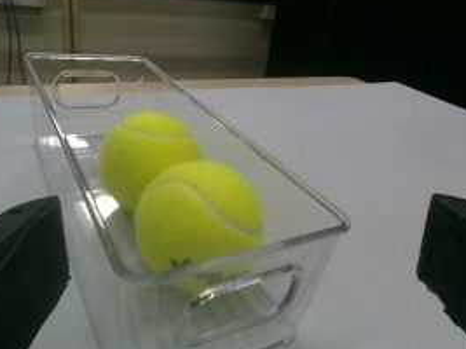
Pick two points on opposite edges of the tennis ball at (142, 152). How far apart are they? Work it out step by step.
Real span ~ 6.1 cm
Edges: (103, 184), (181, 122)
Span in the image = sqrt((181 - 103)**2 + (184 - 122)**2) = 100 px
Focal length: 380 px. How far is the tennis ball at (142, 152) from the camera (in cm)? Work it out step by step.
Depth = focal length * real span / span in the image = 380 * 6.1 / 100 = 23.2 cm
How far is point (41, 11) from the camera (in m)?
1.33
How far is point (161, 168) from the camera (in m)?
0.22
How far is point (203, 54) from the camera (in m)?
1.78
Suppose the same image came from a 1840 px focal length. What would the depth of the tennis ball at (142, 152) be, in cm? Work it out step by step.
Depth = focal length * real span / span in the image = 1840 * 6.1 / 100 = 112.2 cm
